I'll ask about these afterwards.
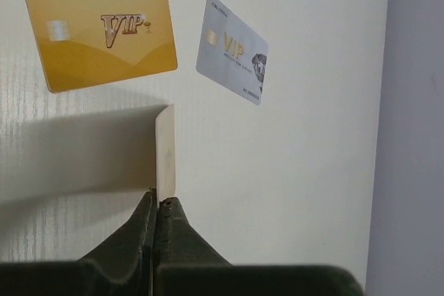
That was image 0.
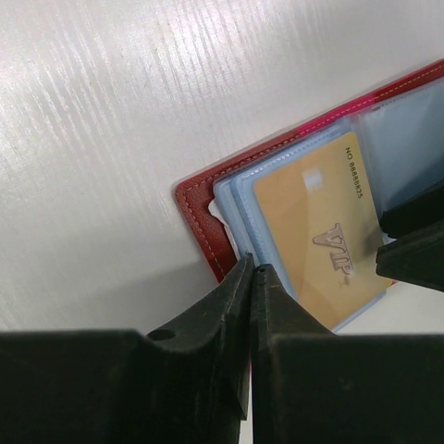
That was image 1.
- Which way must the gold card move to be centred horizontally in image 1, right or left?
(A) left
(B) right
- (A)
